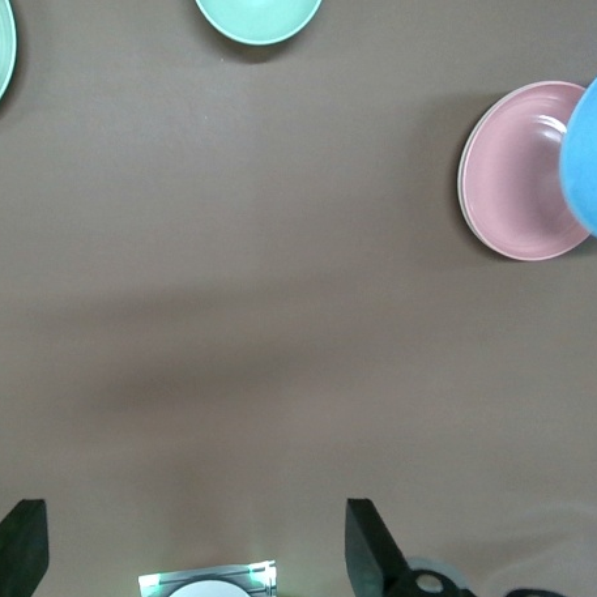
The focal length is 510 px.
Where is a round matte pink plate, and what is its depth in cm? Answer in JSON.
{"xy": [515, 208], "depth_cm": 60.1}
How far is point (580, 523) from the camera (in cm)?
75.4
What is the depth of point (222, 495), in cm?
68.4
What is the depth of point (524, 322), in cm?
65.4
